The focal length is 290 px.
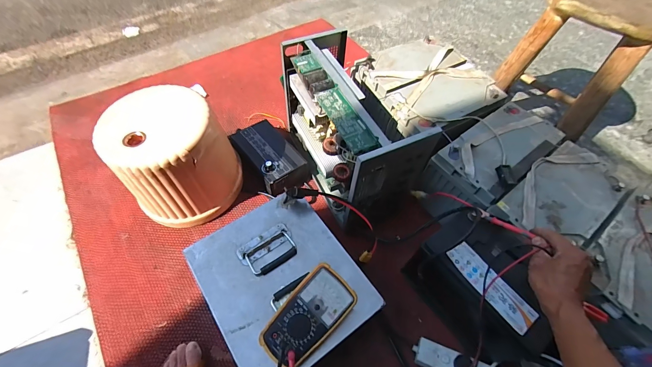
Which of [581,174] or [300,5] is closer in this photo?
[581,174]

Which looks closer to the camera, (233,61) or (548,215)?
(548,215)

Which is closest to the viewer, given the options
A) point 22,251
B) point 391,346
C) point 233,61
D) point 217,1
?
point 391,346

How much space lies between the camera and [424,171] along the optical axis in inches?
29.38

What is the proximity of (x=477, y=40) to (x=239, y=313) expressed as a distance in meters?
1.490

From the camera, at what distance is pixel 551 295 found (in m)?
0.412

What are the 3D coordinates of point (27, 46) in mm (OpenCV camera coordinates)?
(-1254, -576, 1234)

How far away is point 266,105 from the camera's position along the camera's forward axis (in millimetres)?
1049

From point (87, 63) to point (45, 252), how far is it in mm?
881

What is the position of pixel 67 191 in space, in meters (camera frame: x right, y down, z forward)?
(-0.729, 0.024, 0.827)

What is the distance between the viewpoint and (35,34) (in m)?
1.266

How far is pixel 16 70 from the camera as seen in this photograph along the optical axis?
115.7cm

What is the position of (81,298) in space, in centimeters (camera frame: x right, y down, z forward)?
(-57.2, 26.8, 68.7)

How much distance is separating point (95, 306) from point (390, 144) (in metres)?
0.740

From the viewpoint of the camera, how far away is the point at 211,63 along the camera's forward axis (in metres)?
1.173

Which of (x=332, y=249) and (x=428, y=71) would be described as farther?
(x=428, y=71)

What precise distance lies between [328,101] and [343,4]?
3.919 feet

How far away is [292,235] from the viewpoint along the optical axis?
0.606 m

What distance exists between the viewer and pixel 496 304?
1.715 feet

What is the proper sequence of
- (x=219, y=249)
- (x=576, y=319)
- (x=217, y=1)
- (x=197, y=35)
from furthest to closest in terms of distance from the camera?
1. (x=217, y=1)
2. (x=197, y=35)
3. (x=219, y=249)
4. (x=576, y=319)

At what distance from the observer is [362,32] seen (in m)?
1.339

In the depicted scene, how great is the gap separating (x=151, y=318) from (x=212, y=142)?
420 millimetres

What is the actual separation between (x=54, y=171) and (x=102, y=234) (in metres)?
0.287
